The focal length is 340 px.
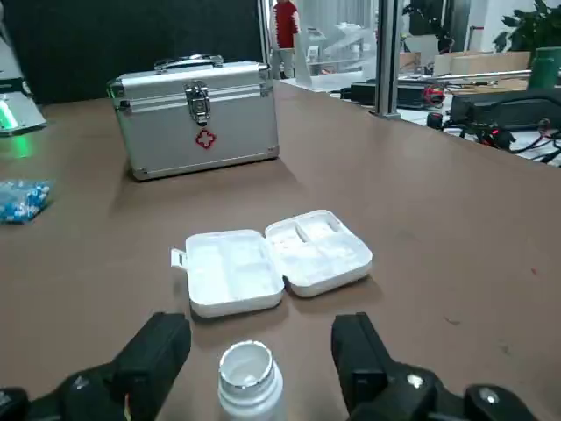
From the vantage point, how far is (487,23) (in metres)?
5.411

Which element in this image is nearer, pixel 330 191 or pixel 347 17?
pixel 330 191

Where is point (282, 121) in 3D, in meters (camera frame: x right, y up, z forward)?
(-0.001, 0.237, 0.866)

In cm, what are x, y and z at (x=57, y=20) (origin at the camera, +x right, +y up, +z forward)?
(-97.8, 83.8, 145.6)

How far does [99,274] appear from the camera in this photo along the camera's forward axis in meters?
0.331

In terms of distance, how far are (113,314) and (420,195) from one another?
0.368m

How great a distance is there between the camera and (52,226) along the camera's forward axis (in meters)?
0.436

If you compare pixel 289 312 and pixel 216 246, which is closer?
pixel 289 312

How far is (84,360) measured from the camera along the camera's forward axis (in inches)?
9.40

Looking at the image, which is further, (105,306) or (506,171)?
(506,171)

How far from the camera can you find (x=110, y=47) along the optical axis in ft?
5.084

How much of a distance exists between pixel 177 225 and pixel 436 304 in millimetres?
295

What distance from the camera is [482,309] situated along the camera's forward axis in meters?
0.253

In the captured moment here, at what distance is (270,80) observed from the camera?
0.542 m

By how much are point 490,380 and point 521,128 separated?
62.9 cm

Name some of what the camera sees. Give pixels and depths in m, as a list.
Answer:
- medicine bottle (250, 377): 0.170 m

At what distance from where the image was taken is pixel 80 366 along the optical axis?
9.26 inches

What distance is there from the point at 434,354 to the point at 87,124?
1.184 metres
